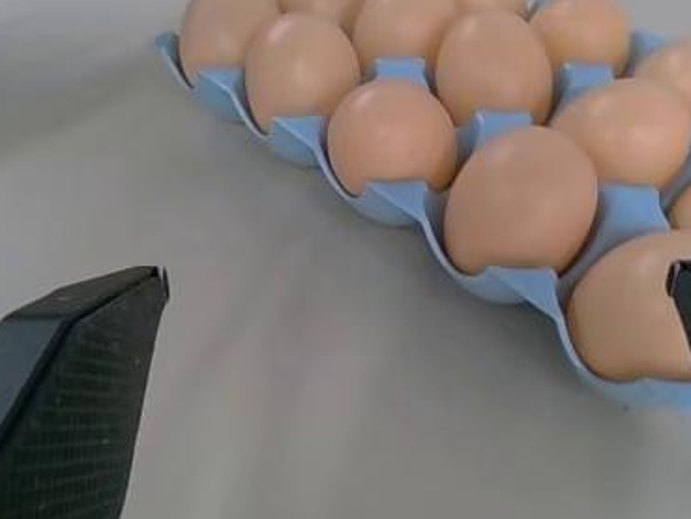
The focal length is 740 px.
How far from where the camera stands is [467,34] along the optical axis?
261mm

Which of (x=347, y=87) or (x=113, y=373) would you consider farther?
(x=347, y=87)

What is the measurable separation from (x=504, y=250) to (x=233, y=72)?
0.13m

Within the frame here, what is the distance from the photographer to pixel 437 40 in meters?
0.28

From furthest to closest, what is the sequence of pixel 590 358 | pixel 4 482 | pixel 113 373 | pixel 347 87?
pixel 347 87 → pixel 590 358 → pixel 113 373 → pixel 4 482

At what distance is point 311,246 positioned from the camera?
0.828ft

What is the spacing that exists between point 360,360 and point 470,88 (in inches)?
4.10

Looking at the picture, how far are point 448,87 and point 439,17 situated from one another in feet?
0.12

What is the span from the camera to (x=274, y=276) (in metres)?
0.24

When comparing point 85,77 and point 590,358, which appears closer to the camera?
point 590,358

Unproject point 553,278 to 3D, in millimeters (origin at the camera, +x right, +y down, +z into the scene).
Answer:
(55, 5, 193)

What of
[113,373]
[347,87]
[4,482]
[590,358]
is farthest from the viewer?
[347,87]

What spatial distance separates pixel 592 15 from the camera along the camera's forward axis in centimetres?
27.0

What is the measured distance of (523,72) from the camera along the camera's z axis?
25.1 cm

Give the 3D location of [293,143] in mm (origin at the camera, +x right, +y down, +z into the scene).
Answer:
(-18, -40, 252)

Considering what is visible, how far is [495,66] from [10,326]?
210 millimetres

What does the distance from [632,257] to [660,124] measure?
0.06m

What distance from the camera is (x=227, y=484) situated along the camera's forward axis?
0.18 metres

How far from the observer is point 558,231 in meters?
0.20

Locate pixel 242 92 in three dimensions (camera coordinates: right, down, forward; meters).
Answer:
(-0.038, -0.061, 0.271)

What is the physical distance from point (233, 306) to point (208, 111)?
11.7 centimetres

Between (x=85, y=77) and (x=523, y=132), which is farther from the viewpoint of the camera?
(x=85, y=77)

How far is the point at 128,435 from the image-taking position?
0.09m
